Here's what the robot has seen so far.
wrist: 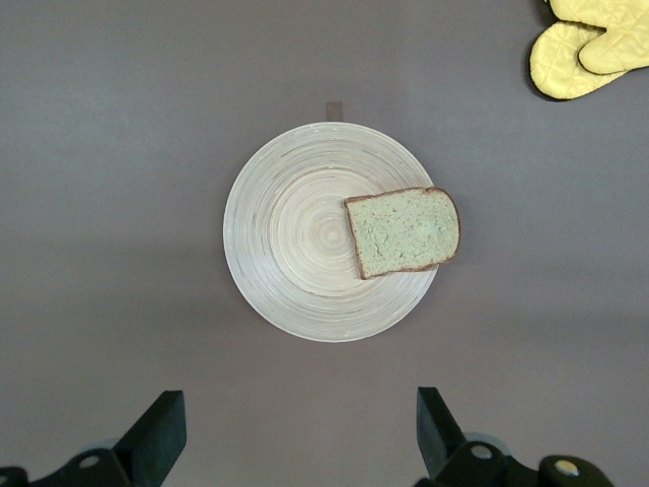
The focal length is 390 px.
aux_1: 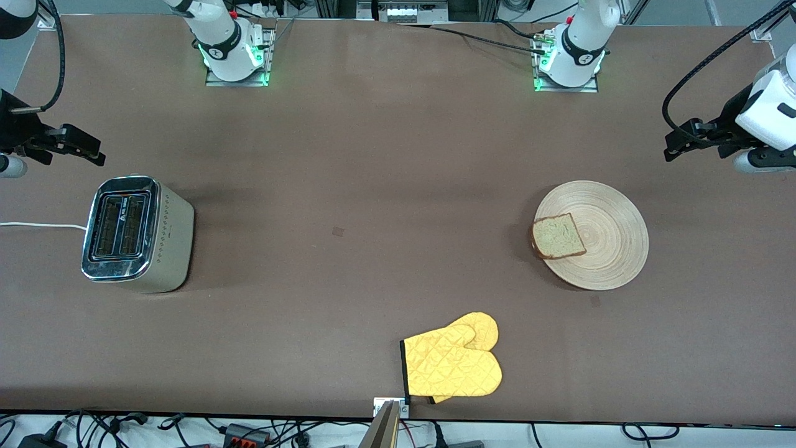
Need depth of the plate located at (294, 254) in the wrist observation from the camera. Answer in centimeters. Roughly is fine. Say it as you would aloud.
Fifty-seven centimetres
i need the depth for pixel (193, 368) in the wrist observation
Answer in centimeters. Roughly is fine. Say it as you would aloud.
Sixty-one centimetres
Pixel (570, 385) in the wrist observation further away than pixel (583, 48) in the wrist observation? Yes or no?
Yes
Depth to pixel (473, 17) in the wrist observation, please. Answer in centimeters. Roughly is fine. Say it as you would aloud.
Fifty-two centimetres
